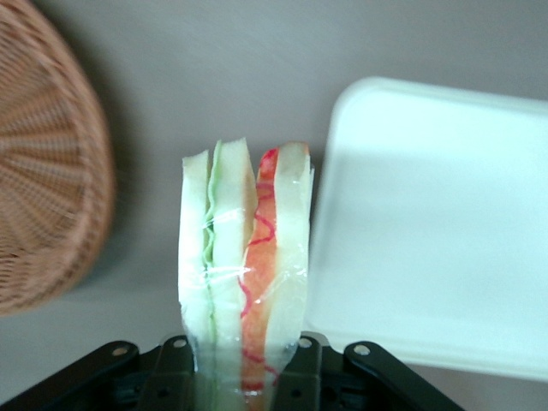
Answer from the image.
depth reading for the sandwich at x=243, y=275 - 113mm.
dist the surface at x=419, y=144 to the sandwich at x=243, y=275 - 229mm.
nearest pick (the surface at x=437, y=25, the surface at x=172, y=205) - The surface at x=437, y=25.
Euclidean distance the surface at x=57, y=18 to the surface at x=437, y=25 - 294mm.
